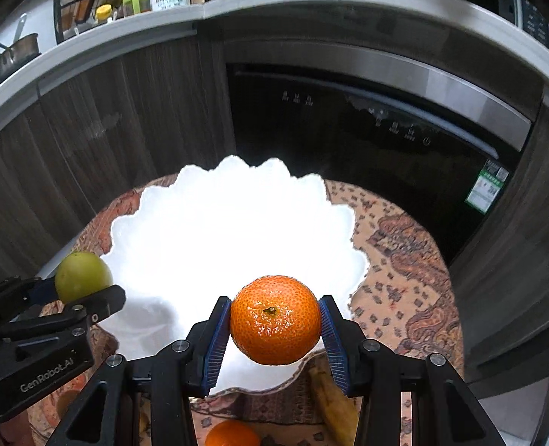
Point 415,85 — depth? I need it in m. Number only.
0.243

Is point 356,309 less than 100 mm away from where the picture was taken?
no

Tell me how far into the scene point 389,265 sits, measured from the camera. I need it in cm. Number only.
26.2

